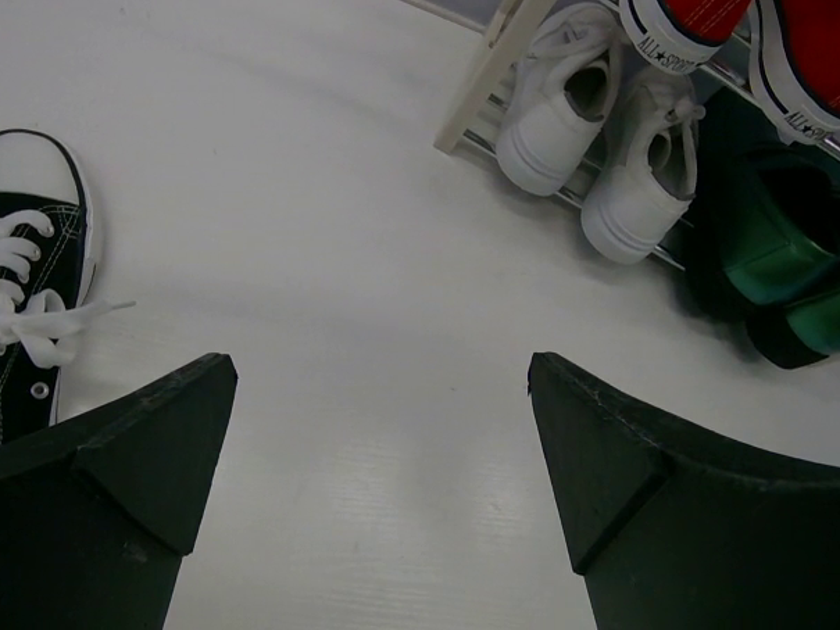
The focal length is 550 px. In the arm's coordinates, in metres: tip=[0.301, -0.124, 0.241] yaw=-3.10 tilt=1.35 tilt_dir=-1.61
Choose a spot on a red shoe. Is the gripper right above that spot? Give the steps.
Red shoe: pixel (797, 6)
Where the gripper would land: (265, 475)
Gap right in the picture ~ 0.267 m
Gap up in the picture ~ 0.264 m
Picture right, in the arm's axes = (cos(yaw), sin(yaw)) = (cos(-3.10), sin(-3.10)) = (-0.999, -0.042)
Picture up, in the arm's axes = (-sin(yaw), cos(yaw)) = (0.042, -0.999)
Move = gap right * picture right + gap up * picture up = 0.267 * (-0.999, -0.042) + 0.264 * (0.042, -0.999) = (-0.256, -0.275) m
New position = tip + move = (0.301, -0.124) + (-0.256, -0.275) = (0.045, -0.399) m
Distance to move = sqrt((-0.256)**2 + (-0.275)**2) = 0.376 m
Lined up (within 0.02 m)? 0.376 >= 0.02, so no
